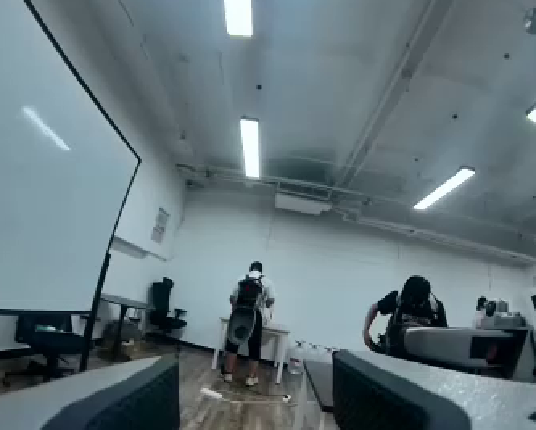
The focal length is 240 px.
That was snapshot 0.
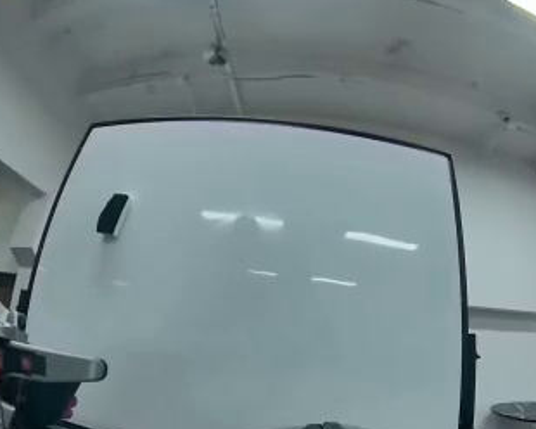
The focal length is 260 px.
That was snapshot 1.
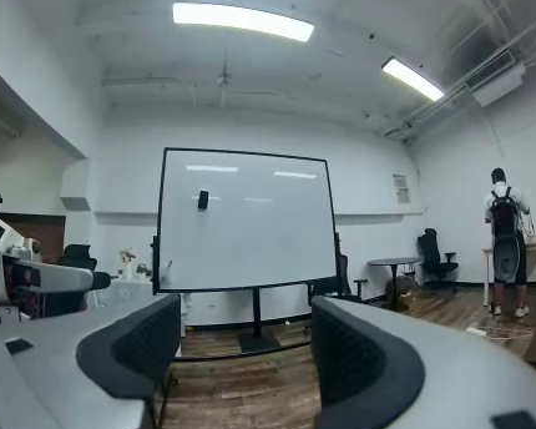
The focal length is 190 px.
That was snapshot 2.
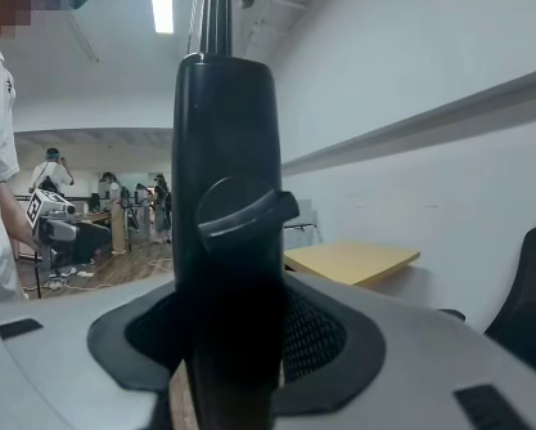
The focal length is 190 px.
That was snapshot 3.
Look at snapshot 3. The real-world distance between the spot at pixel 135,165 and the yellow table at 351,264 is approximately 5.37 meters.
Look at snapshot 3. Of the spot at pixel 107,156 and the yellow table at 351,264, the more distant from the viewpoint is the spot at pixel 107,156.
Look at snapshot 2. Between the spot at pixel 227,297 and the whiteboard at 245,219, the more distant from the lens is the spot at pixel 227,297.
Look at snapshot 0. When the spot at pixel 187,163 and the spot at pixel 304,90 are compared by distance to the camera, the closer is the spot at pixel 304,90.
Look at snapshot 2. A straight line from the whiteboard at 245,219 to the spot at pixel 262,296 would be 1.68 meters long.
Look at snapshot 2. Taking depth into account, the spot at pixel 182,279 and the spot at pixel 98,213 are 2.06 meters apart.
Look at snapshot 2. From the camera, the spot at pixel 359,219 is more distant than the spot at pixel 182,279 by 2.08 meters.
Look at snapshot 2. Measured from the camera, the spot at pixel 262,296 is 2.50 meters away.
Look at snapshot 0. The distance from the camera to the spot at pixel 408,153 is 3.77 meters.
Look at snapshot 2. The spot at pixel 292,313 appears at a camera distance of 2.60 meters.
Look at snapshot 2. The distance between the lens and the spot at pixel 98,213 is 1.98 meters.
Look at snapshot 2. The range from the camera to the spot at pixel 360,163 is 3.28 meters.
